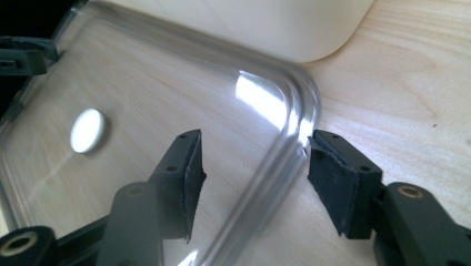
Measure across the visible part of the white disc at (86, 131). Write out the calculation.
Actual span ≈ 3.6 cm
Endpoints: (76, 152), (97, 110)
Span in the image = √((97 − 76)² + (152 − 110)²) = 47 px
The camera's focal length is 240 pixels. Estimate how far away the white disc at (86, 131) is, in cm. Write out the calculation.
Depth = focal length × actual span / span in the image = 240 × 3.6 / 47 = 18.4 cm
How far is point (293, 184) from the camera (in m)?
0.11
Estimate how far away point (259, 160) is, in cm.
12.1
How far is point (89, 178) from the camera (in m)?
0.18
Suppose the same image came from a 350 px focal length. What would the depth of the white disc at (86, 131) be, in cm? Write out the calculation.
Depth = focal length × actual span / span in the image = 350 × 3.6 / 47 = 26.8 cm
